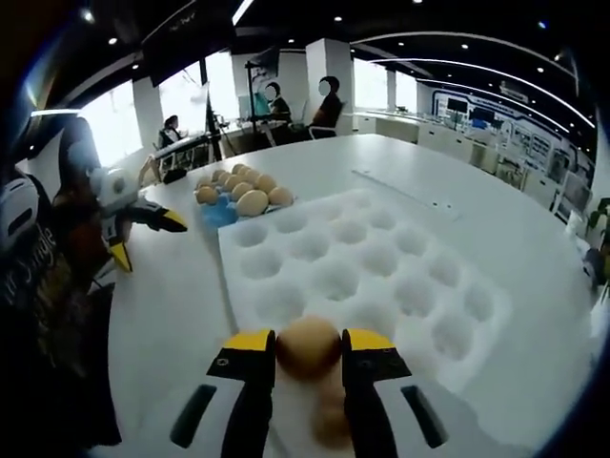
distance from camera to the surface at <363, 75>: 440.9 centimetres
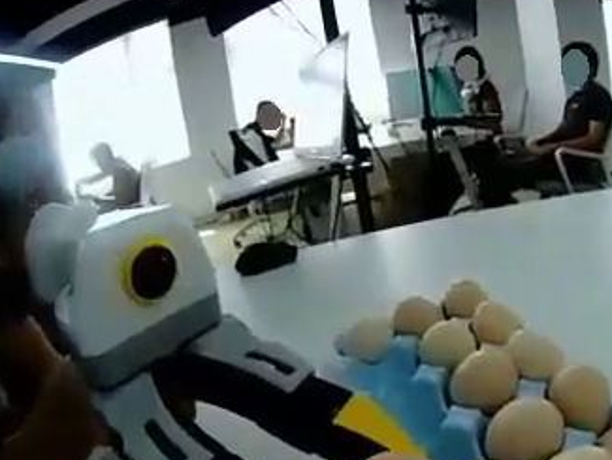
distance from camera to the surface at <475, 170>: 218.7 centimetres
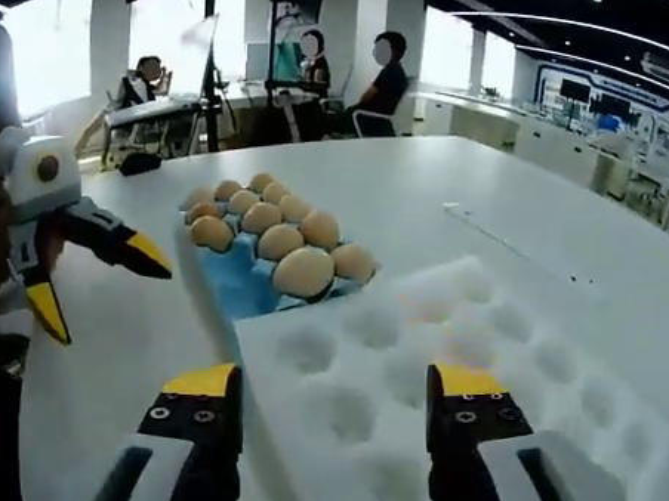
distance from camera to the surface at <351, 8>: 402.7 centimetres
